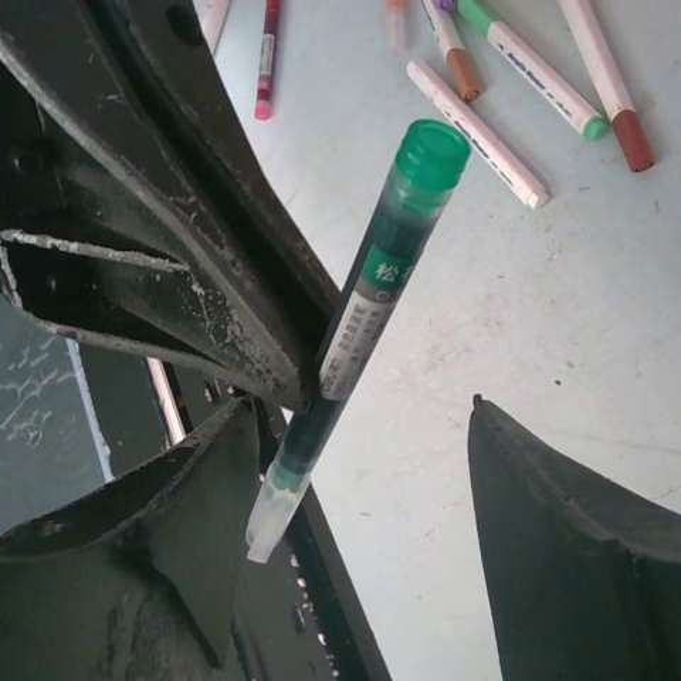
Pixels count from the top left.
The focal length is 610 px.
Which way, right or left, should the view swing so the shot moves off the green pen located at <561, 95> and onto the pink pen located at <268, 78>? Left
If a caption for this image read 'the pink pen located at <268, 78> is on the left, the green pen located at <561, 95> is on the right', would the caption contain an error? No
